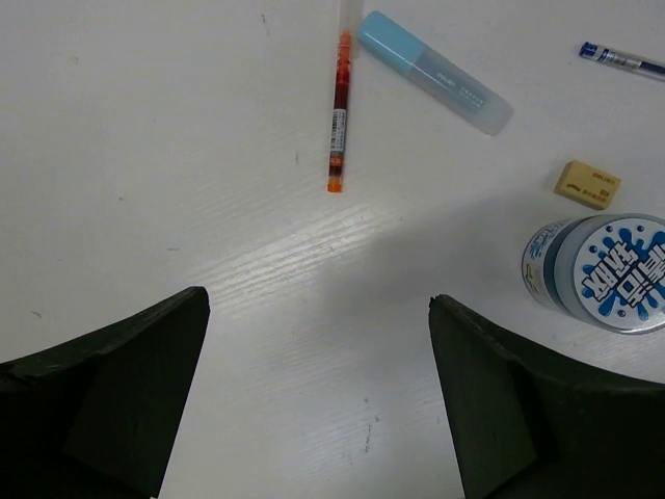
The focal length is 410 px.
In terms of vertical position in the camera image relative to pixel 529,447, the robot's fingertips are further up.
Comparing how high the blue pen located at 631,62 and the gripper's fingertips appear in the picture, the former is higher.
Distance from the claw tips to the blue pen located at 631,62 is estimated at 273 mm.
